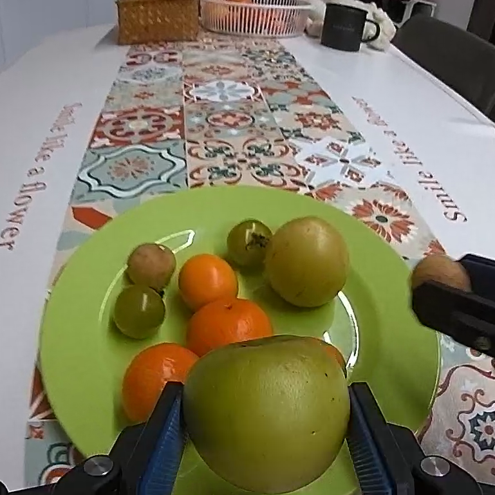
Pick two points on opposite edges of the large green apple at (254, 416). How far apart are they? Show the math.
Actual span ~ 4.5 cm
Endpoints: (184, 423), (349, 408)
Span in pixels = sqrt((349 - 184)**2 + (423 - 408)**2) = 166 px
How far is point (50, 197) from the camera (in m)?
0.290
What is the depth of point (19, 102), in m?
0.432
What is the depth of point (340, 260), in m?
0.212
